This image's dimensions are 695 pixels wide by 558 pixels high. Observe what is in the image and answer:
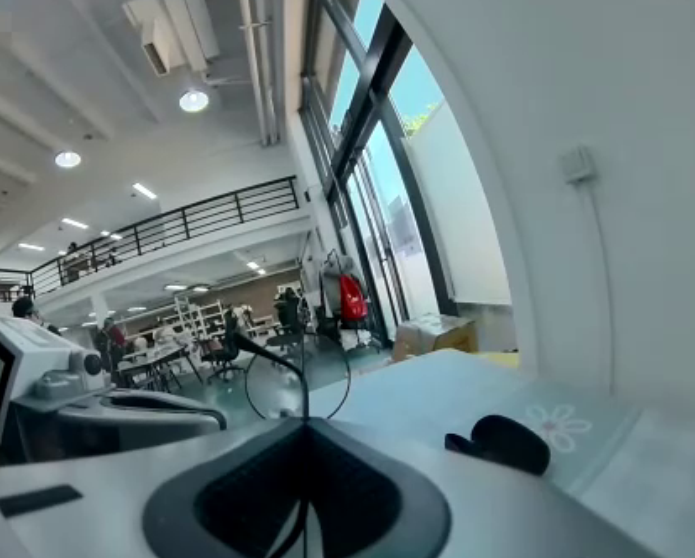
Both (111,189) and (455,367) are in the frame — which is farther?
(111,189)

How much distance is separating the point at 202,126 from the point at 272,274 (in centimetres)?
370.3

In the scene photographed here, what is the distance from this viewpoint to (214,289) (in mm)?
5309

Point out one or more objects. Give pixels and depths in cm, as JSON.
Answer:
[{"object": "case", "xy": [504, 444], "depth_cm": 36.6}]

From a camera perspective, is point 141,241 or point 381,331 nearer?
point 381,331

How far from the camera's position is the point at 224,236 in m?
4.806

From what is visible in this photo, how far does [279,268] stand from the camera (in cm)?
568.3

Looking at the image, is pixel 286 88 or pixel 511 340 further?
pixel 286 88

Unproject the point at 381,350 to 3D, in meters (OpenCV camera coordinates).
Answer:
(0.494, 0.992, 3.471)

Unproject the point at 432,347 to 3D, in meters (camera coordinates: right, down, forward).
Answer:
(0.467, 0.363, 1.336)

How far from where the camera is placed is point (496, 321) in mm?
1749

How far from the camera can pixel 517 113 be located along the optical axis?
2.218 feet

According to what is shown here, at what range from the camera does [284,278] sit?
565.7 centimetres

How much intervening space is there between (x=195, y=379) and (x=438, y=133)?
4.997 metres

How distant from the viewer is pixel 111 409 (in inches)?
4.24

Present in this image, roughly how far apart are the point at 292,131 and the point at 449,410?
5.356m

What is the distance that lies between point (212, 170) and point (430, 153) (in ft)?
15.898

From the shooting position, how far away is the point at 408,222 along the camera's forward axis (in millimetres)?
2195
